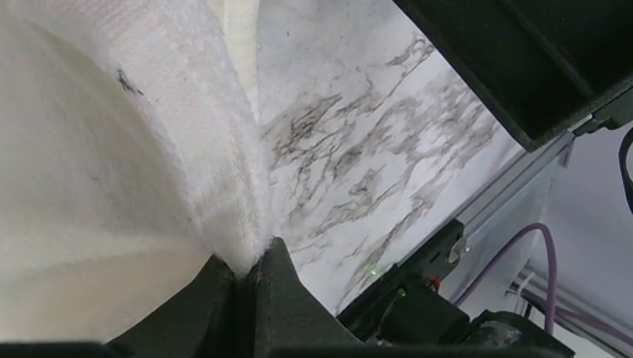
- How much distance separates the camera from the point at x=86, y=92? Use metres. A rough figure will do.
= 0.15
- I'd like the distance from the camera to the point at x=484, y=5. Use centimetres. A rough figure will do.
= 17
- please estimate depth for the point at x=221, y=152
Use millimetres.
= 131
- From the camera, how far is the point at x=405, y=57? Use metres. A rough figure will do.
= 0.34
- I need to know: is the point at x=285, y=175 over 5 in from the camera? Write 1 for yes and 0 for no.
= 1
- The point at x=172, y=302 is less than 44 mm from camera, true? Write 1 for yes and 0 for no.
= 0
